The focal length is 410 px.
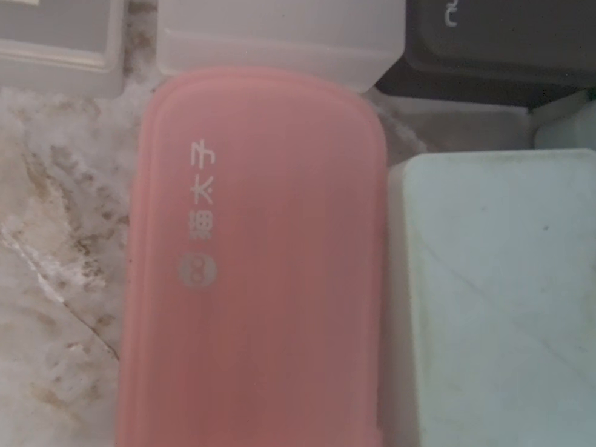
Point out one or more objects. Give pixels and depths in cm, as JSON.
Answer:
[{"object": "pink case", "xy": [255, 297], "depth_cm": 11.0}]

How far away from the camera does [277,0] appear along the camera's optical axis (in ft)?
0.393

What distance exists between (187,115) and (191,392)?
2.76 inches

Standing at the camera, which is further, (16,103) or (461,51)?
(461,51)

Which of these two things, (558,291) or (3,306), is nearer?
(3,306)

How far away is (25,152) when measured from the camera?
0.113 meters

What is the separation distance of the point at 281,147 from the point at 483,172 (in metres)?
0.057

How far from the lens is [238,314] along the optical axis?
108mm

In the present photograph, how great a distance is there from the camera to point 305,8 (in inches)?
4.81

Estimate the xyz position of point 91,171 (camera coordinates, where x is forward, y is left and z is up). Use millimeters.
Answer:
(119, 65, 16)

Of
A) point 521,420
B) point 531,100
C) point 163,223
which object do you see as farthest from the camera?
point 531,100

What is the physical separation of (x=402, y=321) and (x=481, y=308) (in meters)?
0.022

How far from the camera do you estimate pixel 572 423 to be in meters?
0.132

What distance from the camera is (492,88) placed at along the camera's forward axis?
0.152 metres

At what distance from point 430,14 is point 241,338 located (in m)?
0.099

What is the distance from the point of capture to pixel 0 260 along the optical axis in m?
0.107

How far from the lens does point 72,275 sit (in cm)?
11.3

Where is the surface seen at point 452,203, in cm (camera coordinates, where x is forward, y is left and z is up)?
(12.9, -4.1, 0.4)
